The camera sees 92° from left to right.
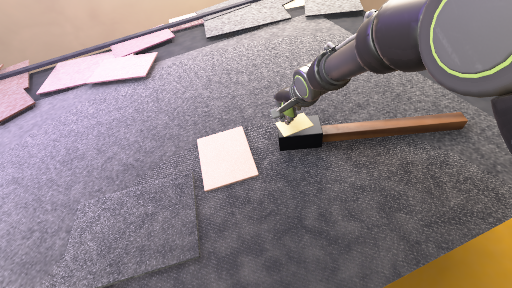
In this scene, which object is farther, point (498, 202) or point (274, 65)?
point (274, 65)

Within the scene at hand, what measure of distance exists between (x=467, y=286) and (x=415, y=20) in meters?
1.357

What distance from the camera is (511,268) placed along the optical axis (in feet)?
3.531

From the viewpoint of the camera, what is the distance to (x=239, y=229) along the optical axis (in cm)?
57.7

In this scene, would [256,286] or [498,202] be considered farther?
[498,202]

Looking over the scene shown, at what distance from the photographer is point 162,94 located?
3.262 feet

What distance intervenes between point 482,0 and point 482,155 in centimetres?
64.7

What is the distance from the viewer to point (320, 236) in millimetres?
541

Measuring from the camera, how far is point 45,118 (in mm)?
1000

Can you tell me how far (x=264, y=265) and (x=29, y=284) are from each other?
0.539 m

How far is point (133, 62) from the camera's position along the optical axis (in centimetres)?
116.3

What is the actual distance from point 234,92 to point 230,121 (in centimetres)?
15.9

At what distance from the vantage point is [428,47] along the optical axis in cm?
18.7

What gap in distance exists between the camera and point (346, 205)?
22.78 inches

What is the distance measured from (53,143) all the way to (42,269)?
0.482 m

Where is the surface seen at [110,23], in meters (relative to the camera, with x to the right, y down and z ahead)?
(-1.188, -0.984, 2.016)

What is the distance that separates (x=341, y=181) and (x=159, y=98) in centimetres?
74.8

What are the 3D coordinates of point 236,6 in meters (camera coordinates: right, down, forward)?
(-0.114, -0.807, 1.448)

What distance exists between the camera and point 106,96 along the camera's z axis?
104.4 centimetres

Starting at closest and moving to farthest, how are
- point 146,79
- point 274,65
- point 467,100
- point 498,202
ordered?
point 498,202 → point 467,100 → point 274,65 → point 146,79

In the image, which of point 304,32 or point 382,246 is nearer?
point 382,246

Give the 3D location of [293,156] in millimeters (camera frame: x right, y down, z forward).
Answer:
(106, 35, 695)

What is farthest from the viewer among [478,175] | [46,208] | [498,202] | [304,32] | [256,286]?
[304,32]
